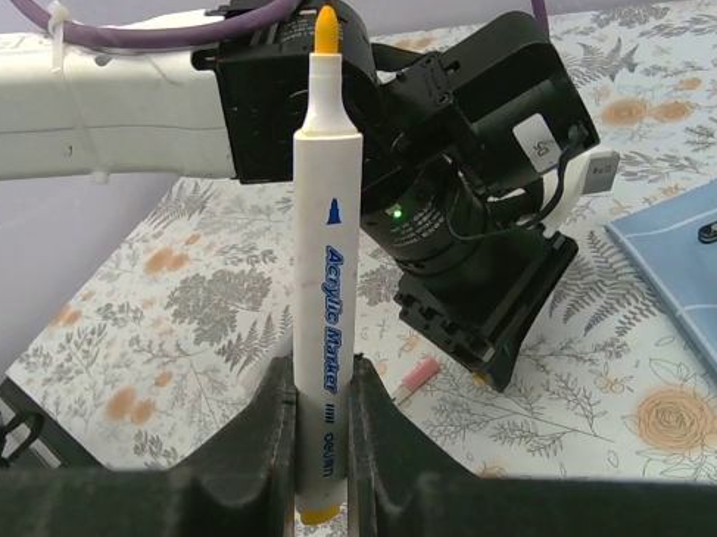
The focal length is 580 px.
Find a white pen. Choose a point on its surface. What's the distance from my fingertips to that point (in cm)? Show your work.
Where the fingertips would meet: at (326, 372), depth ~ 14.9 cm
White pen: at (329, 143), depth ~ 10.1 cm
Ahead = object depth - fingertip depth = 10.1 - 14.9 = -4.8 cm
Right of the fingertips ~ 0.1 cm
Down from the fingertips ~ -4.6 cm
Distance = sqrt(ahead**2 + right**2 + down**2) = sqrt((-4.8)**2 + 0.1**2 + (-4.6)**2) = 6.6 cm
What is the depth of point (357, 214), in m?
0.109
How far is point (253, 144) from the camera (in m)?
0.239
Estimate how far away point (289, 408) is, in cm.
10.8
